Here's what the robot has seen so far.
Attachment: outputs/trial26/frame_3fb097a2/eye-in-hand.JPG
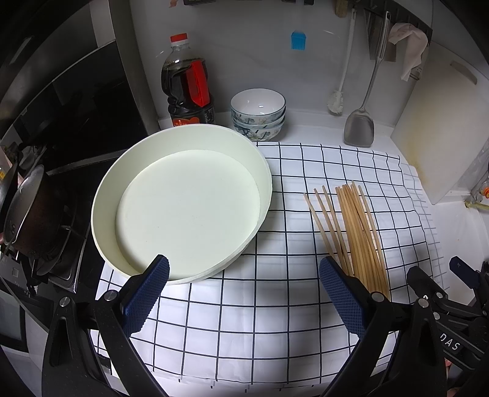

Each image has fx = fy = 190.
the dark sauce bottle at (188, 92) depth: 0.305 m
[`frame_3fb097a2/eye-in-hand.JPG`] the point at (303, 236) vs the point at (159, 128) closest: the point at (303, 236)
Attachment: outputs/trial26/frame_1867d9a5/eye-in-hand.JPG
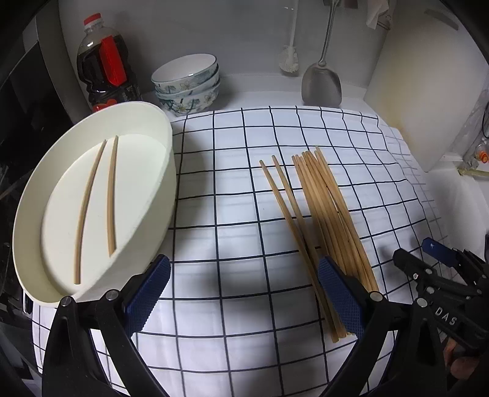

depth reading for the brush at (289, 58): 0.296 m
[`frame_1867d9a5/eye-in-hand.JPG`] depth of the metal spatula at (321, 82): 0.281 m
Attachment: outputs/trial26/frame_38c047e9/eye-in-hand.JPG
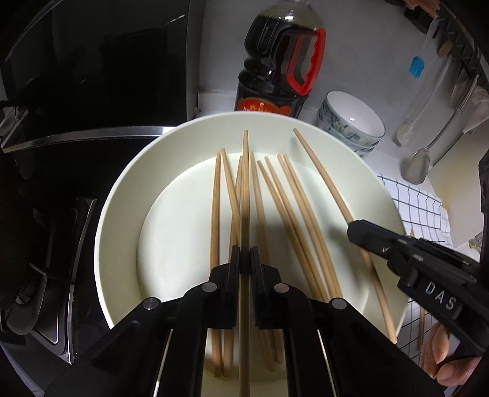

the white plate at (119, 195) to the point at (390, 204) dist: 0.274 m
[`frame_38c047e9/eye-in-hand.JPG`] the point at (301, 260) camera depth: 0.176 m
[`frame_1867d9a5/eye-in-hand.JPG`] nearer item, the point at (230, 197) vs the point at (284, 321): the point at (284, 321)
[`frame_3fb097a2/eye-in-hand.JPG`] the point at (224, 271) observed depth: 0.260 m
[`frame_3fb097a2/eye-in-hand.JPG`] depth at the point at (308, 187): 0.343 m
